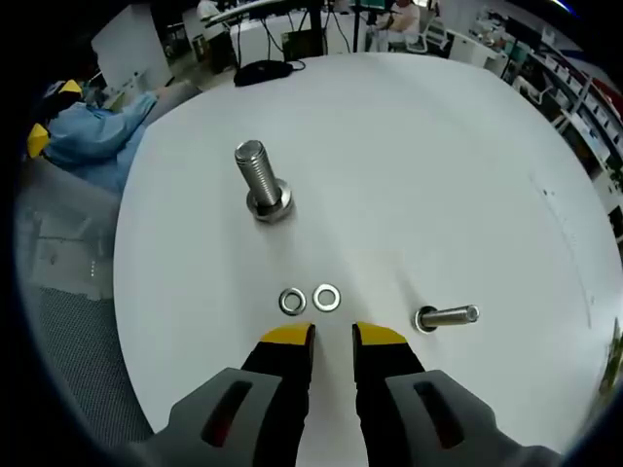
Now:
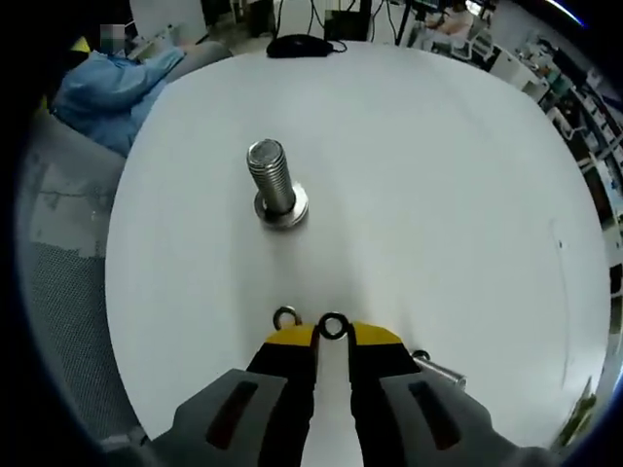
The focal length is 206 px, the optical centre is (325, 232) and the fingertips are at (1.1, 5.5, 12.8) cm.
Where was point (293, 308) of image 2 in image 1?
[297, 290]
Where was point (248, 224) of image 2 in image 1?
[242, 221]
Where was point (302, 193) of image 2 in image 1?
[285, 185]
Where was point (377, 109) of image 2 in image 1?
[341, 110]
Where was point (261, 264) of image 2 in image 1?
[257, 255]
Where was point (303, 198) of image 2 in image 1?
[287, 189]
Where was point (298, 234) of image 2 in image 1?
[288, 224]
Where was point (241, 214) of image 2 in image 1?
[236, 217]
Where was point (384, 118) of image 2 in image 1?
[348, 116]
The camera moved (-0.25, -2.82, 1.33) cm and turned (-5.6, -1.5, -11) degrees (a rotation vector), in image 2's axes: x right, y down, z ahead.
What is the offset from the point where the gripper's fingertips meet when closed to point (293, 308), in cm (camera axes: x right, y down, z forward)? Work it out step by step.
Match in image 1: (297, 290)
Lens distortion: small
Without the rotation = (297, 290) rotated by (5.6, 1.5, 11) degrees = (295, 263)
Disparity in y = 263 - 308 = -45 px
Pixels from centre = 263 - 232 = 31 px
Depth = (focal length · move down - pixels from centre · move ahead) / disparity = (206 · (-2.82) - 31 · 1.33) / (-45) = (-580.92 - 41.23) / (-45) = -622.15 / (-45) = 13.8 cm
Right of the camera ≈ -2.3 cm
Down from the camera ≈ 5.4 cm
From the fingertips = (right, down, depth) - fingertips = (-2.3, 5.4, 13.8) - (1.1, 5.5, 12.8) = (-3.4, -0.1, 1.0) cm
Would closing now pinch that exact spot? maybe
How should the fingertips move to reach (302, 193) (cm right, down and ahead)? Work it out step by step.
Match in image 1: (285, 185)
Lens distortion: small
Without the rotation = (285, 185) rotated by (5.6, 1.5, 11) degrees = (301, 157)
Disparity in y = 157 - 193 = -36 px
Pixels from centre = 157 - 232 = -75 px
Depth = (focal length · move down - pixels from centre · move ahead) / disparity = (206 · (-2.82) - (-75) · 1.33) / (-36) = (-580.92 - (-99.75)) / (-36) = -481.17 / (-36) = 13.4 cm
Right of the camera = (x - centre x) · depth / focal length = (302 - 325) · 13.4 / 206 = -1.5 cm
Down from the camera = (y - centre y) · depth / focal length = (193 - 232) · 13.4 / 206 = -2.5 cm
From the fingertips = (right, down, depth) - fingertips = (-1.5, -2.5, 13.4) - (1.1, 5.5, 12.8) = (-2.6, -8.0, 0.6) cm
Would closing now pinch that exact spot? no
